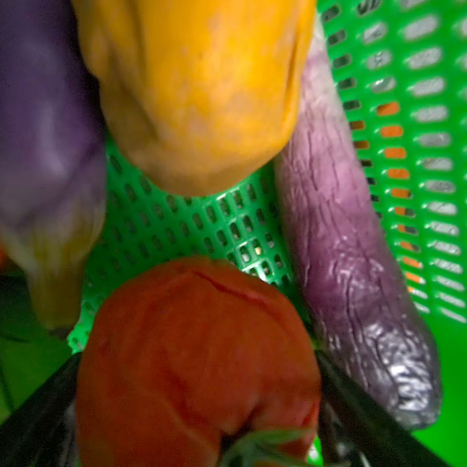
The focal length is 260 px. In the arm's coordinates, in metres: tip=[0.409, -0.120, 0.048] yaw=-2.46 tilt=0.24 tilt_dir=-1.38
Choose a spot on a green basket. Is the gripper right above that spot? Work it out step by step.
Green basket: pixel (457, 76)
Spot straight below the gripper: (197, 362)
Error right in the picture ≈ 0.064 m
Error up in the picture ≈ 0.088 m
Picture right, in the arm's axes = (cos(yaw), sin(yaw)) = (cos(-2.46), sin(-2.46)) = (-0.777, -0.630)
Picture up, in the arm's axes = (-sin(yaw), cos(yaw)) = (0.630, -0.777)
Move = error right × picture right + error up × picture up = 0.064 × (-0.777, -0.630) + 0.088 × (0.630, -0.777) = (0.006, -0.109) m
Goal = tip + move = (0.409, -0.120) + (0.006, -0.109) = (0.415, -0.229) m
Length of the move = √(0.006² + (-0.109)²) = 0.109 m
Lined up (within 0.02 m)? 0.109 ≥ 0.02, so no
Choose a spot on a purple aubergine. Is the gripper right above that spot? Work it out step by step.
Purple aubergine: pixel (371, 329)
Spot straight below the gripper: (197, 362)
Error right in the picture ≈ 0.060 m
Error up in the picture ≈ 0.015 m
Picture right, in the arm's axes = (cos(yaw), sin(yaw)) = (cos(-2.46), sin(-2.46)) = (-0.777, -0.630)
Picture up, in the arm's axes = (-sin(yaw), cos(yaw)) = (0.630, -0.777)
Move = error right × picture right + error up × picture up = 0.060 × (-0.777, -0.630) + 0.015 × (0.630, -0.777) = (-0.037, -0.049) m
Goal = tip + move = (0.409, -0.120) + (-0.037, -0.049) = (0.372, -0.169) m
Length of the move = √((-0.037)² + (-0.049)²) = 0.061 m
Lined up (within 0.02 m)? 0.061 ≥ 0.02, so no
